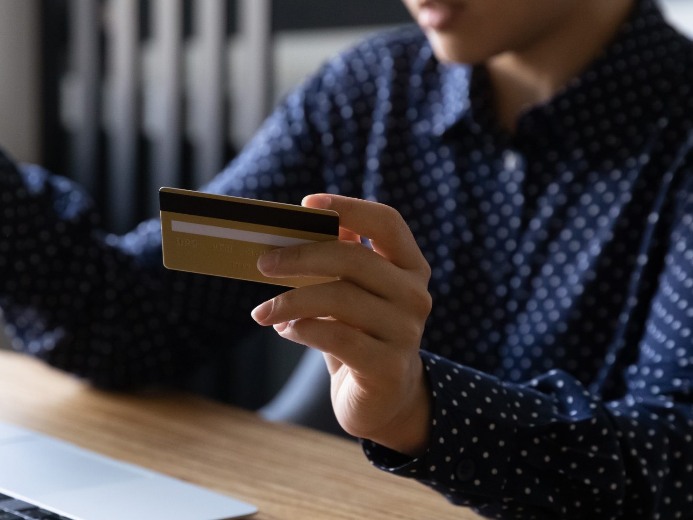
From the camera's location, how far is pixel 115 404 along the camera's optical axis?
105 centimetres

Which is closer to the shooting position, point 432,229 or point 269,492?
point 269,492

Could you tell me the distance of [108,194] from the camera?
1853mm

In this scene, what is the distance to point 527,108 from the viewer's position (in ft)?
3.84

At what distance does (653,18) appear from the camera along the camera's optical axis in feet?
3.88

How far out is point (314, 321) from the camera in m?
0.68

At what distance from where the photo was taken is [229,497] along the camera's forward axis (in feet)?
2.72

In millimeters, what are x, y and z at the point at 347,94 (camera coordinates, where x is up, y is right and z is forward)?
(175, 1, 1324)

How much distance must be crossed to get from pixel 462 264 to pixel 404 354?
52 centimetres

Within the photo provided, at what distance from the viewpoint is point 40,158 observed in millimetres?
1893

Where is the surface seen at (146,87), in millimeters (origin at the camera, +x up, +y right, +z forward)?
(251, -290, 1805)

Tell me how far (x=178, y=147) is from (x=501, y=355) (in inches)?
27.5

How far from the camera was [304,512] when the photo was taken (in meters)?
0.81

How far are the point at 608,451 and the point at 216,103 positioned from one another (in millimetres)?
973

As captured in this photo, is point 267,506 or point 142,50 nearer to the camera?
point 267,506

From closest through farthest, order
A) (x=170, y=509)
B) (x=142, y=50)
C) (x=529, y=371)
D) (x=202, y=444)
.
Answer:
(x=170, y=509)
(x=202, y=444)
(x=529, y=371)
(x=142, y=50)

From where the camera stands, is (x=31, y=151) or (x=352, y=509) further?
(x=31, y=151)

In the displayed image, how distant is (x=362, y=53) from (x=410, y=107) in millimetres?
98

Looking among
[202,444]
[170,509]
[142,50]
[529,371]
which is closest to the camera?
[170,509]

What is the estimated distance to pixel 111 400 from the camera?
1.06m

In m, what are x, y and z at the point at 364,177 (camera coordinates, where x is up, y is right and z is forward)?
(0.09, 0.02, 1.32)

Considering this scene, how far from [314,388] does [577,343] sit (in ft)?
0.93

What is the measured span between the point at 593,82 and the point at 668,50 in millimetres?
76
